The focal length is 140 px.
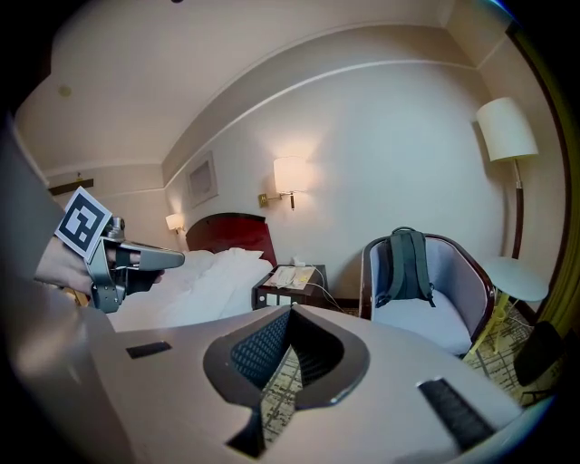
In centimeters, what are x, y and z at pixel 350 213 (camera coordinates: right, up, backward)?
(47.3, 17.6, -102.6)

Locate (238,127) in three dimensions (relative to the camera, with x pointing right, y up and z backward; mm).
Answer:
(-568, 1193, -1224)

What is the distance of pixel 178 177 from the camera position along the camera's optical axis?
6.470 ft

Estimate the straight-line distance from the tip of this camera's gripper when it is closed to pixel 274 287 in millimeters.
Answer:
973

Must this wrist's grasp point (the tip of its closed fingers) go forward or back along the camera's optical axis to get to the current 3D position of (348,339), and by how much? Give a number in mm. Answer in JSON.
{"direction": "back", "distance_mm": 48}

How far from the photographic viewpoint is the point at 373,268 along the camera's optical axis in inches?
30.57

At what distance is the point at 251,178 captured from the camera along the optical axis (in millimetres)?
1320

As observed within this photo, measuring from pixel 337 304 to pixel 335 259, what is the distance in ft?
1.65

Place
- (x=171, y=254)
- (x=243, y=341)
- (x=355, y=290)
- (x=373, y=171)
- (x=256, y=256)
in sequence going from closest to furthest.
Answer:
(x=243, y=341) < (x=171, y=254) < (x=373, y=171) < (x=355, y=290) < (x=256, y=256)

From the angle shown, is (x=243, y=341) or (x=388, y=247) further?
(x=388, y=247)

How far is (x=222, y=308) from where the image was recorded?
805 millimetres

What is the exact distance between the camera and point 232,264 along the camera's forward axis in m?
1.14

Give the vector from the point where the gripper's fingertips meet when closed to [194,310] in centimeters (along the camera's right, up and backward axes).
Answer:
(-59.8, -41.9, -58.9)

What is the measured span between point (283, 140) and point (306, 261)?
1.15 meters

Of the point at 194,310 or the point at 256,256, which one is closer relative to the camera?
the point at 194,310

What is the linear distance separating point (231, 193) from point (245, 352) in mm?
1670

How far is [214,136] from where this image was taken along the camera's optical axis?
139.4 centimetres

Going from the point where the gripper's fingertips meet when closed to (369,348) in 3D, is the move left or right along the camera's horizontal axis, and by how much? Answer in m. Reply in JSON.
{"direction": "right", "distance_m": 0.045}

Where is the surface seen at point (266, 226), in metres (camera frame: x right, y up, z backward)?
(-0.242, 0.097, -1.389)

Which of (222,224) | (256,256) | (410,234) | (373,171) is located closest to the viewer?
(410,234)

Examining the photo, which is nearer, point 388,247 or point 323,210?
point 388,247

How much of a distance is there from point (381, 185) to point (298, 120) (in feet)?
2.86

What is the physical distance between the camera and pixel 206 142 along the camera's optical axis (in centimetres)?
148.2

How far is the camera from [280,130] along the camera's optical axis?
3.483 feet

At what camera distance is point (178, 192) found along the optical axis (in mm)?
2068

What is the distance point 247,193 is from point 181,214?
5.886 ft

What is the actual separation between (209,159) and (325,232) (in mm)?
1719
